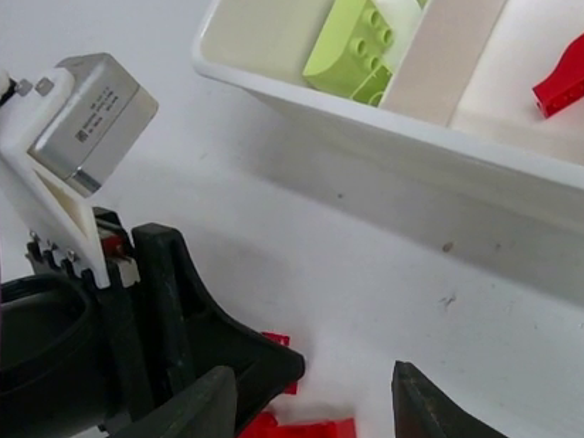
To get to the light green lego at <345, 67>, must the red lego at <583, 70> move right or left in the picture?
Left
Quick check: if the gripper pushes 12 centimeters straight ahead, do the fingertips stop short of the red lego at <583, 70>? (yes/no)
Yes
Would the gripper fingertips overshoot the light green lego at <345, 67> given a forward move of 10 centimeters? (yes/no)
No
